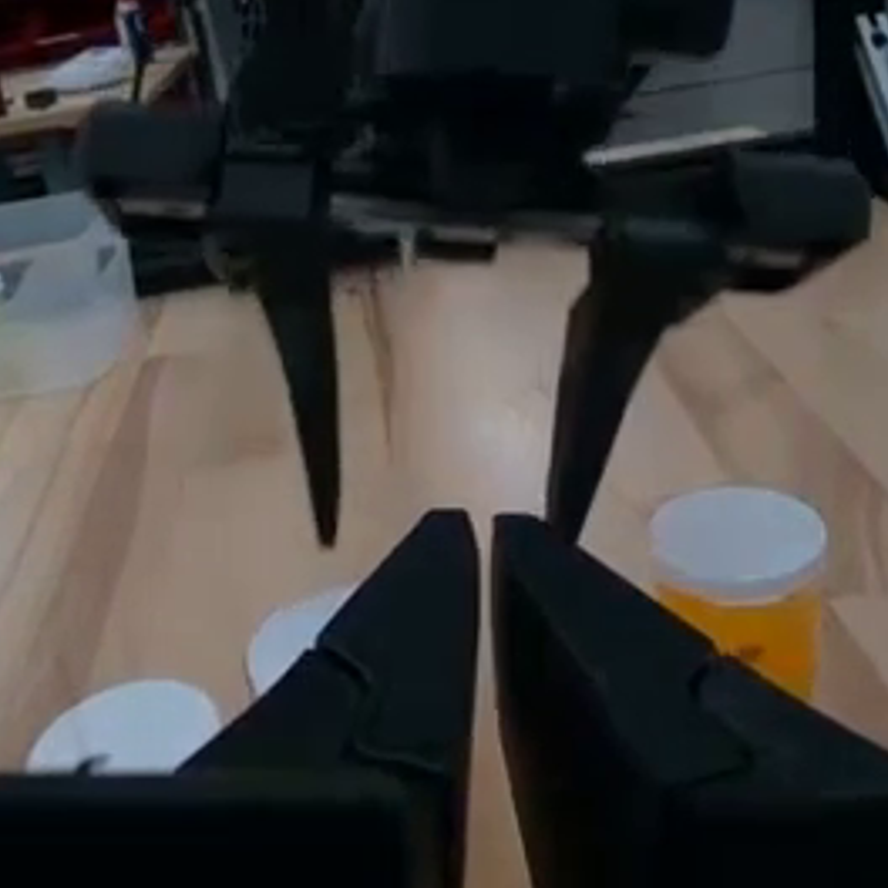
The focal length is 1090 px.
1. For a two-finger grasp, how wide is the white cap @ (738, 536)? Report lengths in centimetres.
Approximately 4.4 centimeters.
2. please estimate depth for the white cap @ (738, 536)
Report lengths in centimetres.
Approximately 28.7 centimeters.
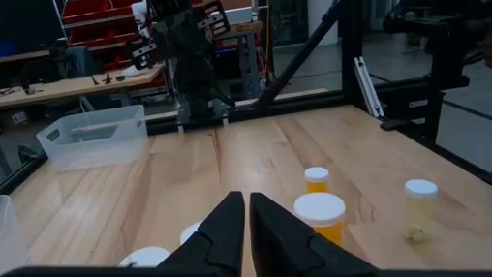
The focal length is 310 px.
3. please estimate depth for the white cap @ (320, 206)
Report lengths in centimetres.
Approximately 29.0 centimeters.
